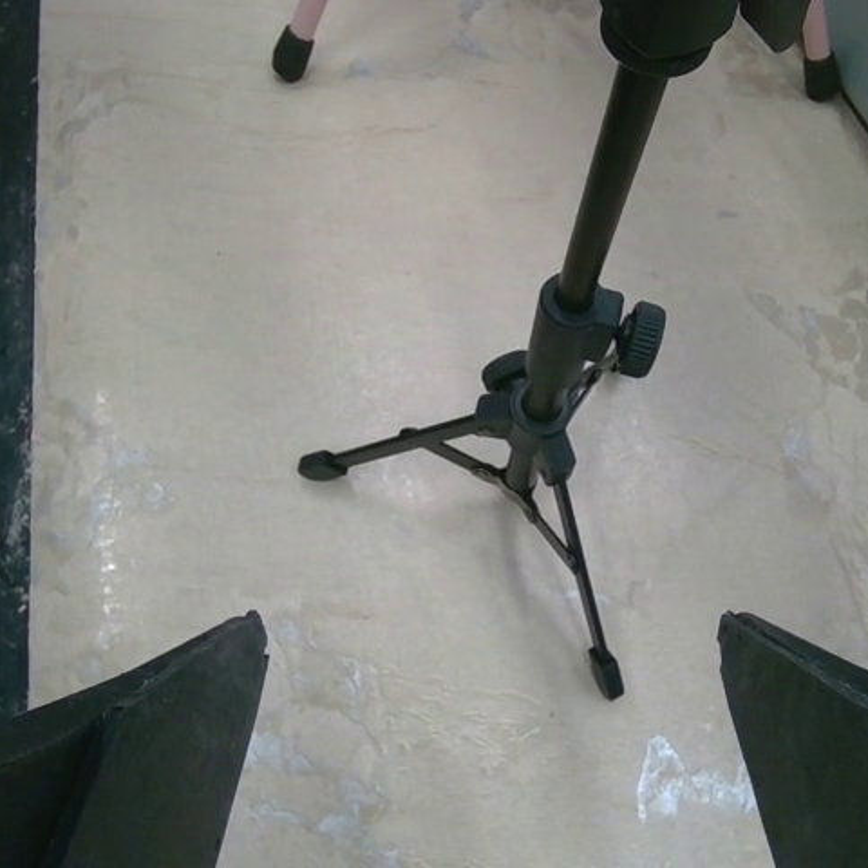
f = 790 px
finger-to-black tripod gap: 4 in
